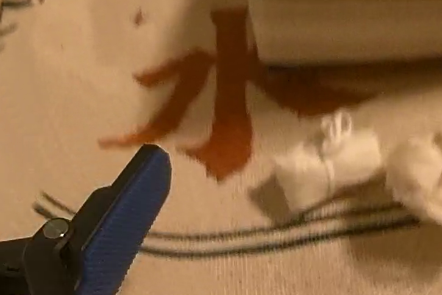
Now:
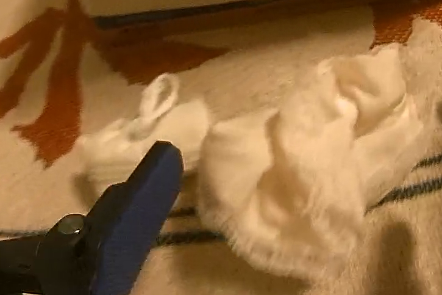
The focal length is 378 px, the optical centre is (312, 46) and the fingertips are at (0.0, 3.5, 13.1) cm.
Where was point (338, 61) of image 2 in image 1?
out of view
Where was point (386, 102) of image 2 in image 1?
out of view
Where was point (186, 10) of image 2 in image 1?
[348, 63]
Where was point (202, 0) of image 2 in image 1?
[363, 56]
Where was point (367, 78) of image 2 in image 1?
out of view
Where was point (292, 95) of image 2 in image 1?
out of view
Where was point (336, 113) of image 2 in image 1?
out of view
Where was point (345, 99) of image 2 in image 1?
out of view
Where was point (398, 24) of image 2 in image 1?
out of view
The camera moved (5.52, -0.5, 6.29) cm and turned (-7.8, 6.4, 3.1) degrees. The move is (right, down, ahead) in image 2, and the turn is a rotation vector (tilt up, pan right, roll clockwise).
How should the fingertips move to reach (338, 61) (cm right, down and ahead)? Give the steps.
Same point in image 1: out of view, so can't triangulate
Estimated depth ≈ 13.9 cm
Right of the camera = (x - centre x) · depth / focal length = (338 - 312) · 13.9 / 378 = 1.0 cm
Down from the camera = (y - centre y) · depth / focal length = (61 - 46) · 13.9 / 378 = 0.6 cm
Offset = (right, down, depth) - fingertips = (1.0, 0.6, 13.9) - (0.0, 3.5, 13.1) = (1.0, -2.9, 0.8) cm
If I closed now, would that point be between the fingertips? no
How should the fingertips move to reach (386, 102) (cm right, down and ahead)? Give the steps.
Same point in image 1: out of view, so can't triangulate
Estimated depth ≈ 13.5 cm
Right of the camera = (x - centre x) · depth / focal length = (386 - 312) · 13.5 / 378 = 2.6 cm
Down from the camera = (y - centre y) · depth / focal length = (102 - 46) · 13.5 / 378 = 2.0 cm
Offset = (right, down, depth) - fingertips = (2.6, 2.0, 13.5) - (0.0, 3.5, 13.1) = (2.6, -1.5, 0.4) cm
If I closed now, would that point be between the fingertips? maybe
